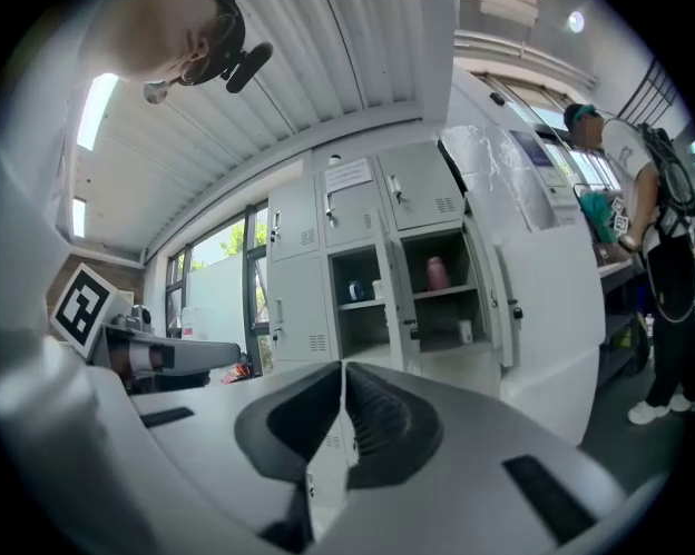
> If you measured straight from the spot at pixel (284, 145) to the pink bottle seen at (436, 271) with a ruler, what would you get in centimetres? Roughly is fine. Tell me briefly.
About 187 cm, straight-line.
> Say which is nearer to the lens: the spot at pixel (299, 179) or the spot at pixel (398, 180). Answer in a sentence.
The spot at pixel (398, 180) is nearer.
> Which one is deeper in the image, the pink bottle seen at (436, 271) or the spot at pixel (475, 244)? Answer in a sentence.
The pink bottle seen at (436, 271) is farther.
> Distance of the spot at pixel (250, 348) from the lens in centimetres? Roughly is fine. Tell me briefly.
151 cm from the camera.
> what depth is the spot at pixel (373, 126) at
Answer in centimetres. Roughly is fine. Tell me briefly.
Maybe 127 cm.
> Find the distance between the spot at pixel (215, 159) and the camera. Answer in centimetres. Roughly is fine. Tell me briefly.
Roughly 139 cm from the viewpoint.
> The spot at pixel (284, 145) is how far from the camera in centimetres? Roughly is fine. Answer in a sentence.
I'd estimate 142 cm.
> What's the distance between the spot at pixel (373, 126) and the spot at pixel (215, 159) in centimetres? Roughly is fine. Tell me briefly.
Just about 177 cm.
